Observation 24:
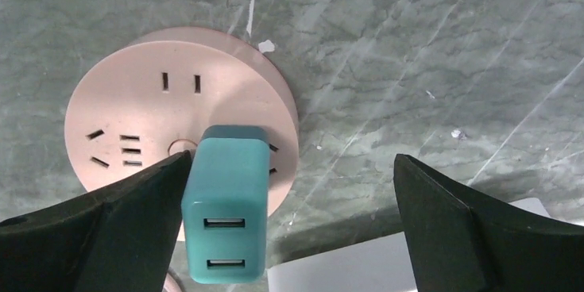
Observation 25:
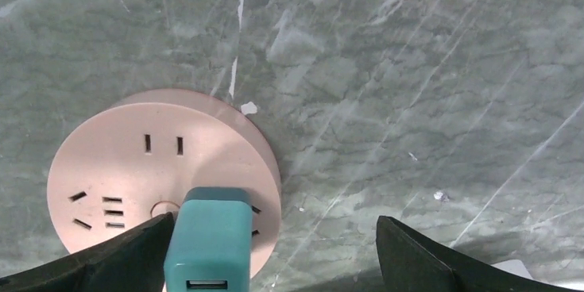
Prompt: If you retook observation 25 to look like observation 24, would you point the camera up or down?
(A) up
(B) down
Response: (B)

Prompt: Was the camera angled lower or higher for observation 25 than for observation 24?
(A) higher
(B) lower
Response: (A)

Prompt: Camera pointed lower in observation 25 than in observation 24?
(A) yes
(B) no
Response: (B)

